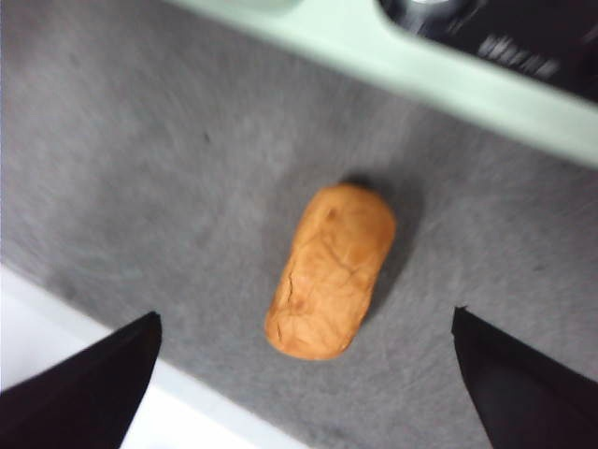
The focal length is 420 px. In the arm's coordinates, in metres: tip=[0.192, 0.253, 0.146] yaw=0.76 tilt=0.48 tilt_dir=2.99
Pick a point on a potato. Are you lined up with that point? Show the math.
Potato: pixel (332, 270)
Going straight down, the gripper lands at: (356, 288)
Offset right in the picture ~ -0.012 m
Offset up in the picture ~ 0.008 m
Picture right, in the arm's axes = (cos(yaw), sin(yaw)) = (cos(0.76), sin(0.76)) = (0.725, 0.689)
Picture up, in the arm's axes = (-sin(yaw), cos(yaw)) = (-0.689, 0.725)
Move = offset right * picture right + offset up * picture up = -0.012 * (0.725, 0.689) + 0.008 * (-0.689, 0.725) = (-0.014, -0.002) m
Goal = tip + move = (0.192, 0.253) + (-0.014, -0.002) = (0.178, 0.251) m
Distance to move = sqrt((-0.014)**2 + (-0.002)**2) = 0.014 m
Lined up (within 0.02 m)? 0.014 < 0.02, so yes
